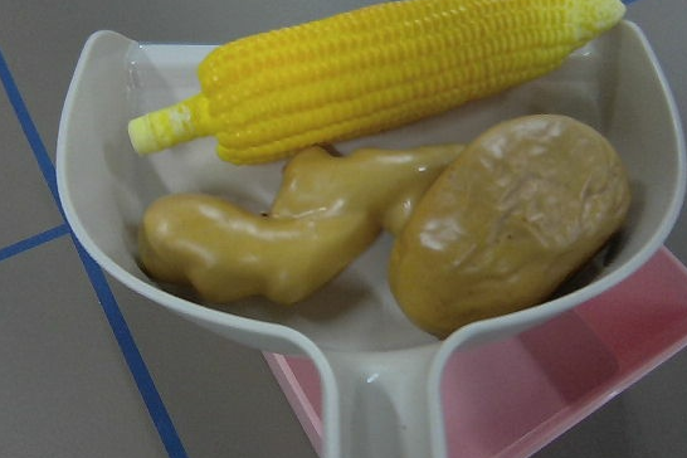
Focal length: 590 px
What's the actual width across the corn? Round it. 4 centimeters.
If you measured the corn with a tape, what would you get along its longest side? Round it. 18 centimeters.
